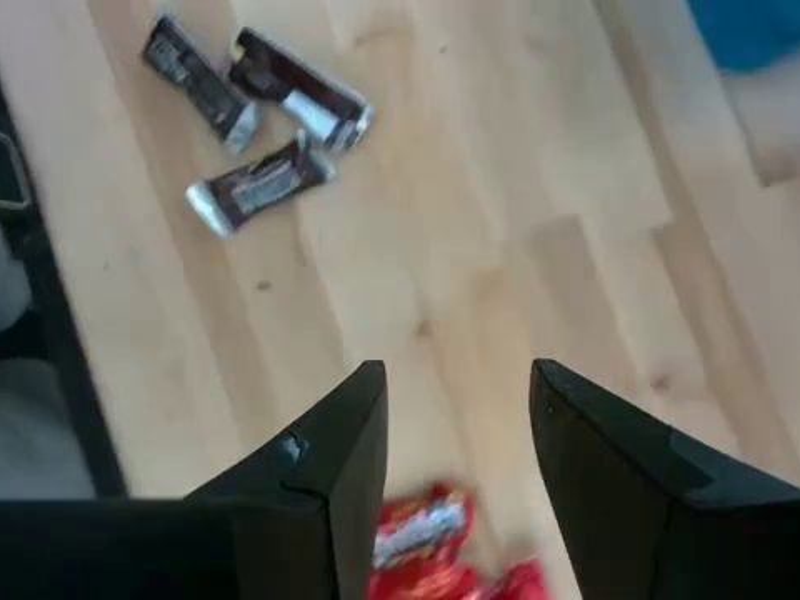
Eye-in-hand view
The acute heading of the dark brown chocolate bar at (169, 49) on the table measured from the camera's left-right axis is 46 degrees.
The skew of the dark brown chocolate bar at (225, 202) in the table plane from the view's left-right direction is 28 degrees.
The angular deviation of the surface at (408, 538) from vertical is 75 degrees.
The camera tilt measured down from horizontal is 82 degrees.
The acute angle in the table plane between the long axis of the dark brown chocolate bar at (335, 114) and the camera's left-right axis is 36 degrees.
